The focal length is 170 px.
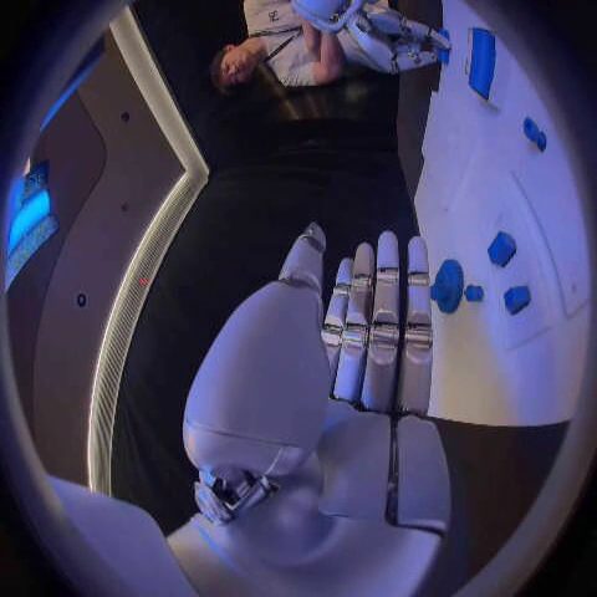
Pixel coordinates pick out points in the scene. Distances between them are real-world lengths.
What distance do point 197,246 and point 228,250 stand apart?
1.016 ft

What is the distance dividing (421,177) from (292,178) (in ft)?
2.599

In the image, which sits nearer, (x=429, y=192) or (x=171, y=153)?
(x=429, y=192)

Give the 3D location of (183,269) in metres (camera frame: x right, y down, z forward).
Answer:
(-0.758, -0.149, 0.929)

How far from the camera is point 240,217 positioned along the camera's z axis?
92.4cm

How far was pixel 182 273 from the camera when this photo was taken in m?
0.920

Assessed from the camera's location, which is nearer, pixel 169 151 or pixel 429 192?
pixel 429 192

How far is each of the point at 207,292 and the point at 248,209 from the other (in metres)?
0.453

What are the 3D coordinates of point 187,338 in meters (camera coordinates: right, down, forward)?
(-0.584, 0.167, 0.743)

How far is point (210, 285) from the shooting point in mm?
807

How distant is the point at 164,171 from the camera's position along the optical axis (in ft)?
3.184

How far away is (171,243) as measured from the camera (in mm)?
1097

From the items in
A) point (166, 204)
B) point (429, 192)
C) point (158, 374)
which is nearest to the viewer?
point (429, 192)

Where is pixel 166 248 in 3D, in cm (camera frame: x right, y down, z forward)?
(-107.5, -31.9, 107.1)

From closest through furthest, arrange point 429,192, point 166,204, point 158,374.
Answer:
point 429,192 < point 158,374 < point 166,204

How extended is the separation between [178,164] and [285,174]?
0.995m

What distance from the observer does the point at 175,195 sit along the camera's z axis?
42.40 inches

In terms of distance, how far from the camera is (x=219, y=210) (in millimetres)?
1023

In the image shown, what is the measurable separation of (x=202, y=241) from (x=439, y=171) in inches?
45.92

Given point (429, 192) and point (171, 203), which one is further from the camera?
point (171, 203)

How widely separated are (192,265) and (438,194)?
3.761ft

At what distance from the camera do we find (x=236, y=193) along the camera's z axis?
1.033 metres

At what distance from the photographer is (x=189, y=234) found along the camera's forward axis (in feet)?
3.428
